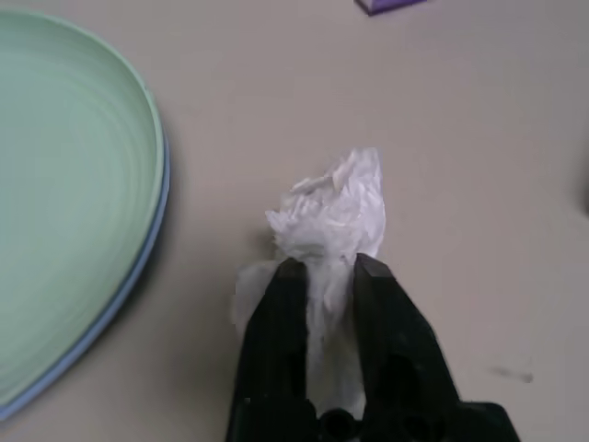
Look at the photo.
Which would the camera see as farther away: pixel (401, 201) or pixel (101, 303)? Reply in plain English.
Pixel (401, 201) is the more distant one.
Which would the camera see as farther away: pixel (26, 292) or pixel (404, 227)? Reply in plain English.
Pixel (404, 227) is the more distant one.
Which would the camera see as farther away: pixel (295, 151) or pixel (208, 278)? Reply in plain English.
Pixel (295, 151) is the more distant one.
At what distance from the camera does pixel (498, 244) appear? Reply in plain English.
Maybe 16.6 cm.
